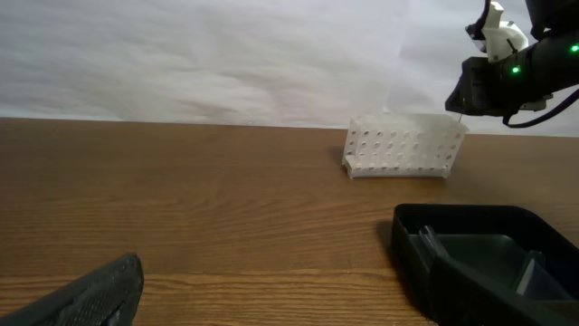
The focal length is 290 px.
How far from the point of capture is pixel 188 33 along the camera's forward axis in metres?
0.53

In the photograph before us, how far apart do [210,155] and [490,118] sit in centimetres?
63.3

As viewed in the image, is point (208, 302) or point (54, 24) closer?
point (208, 302)

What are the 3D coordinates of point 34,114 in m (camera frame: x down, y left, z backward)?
(-0.101, 0.507, -0.590)

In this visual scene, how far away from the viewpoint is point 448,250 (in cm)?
34.7

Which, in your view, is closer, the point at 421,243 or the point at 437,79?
the point at 421,243

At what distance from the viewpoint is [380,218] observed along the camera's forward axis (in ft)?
1.30

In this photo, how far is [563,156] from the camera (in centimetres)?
61.6

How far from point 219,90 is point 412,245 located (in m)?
0.46

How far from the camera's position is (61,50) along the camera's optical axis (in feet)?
1.75

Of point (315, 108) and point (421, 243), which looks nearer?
point (421, 243)

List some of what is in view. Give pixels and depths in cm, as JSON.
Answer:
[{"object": "tray", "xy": [412, 244], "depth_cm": 29.7}]

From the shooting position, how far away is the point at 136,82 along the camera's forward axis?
1.875 feet

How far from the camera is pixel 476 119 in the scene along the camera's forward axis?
67.1 cm

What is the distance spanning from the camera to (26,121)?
57.2cm

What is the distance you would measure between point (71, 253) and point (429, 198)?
471 mm

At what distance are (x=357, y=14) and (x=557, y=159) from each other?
0.51 m

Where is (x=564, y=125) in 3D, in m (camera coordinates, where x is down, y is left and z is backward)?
(-0.092, -0.672, -0.696)
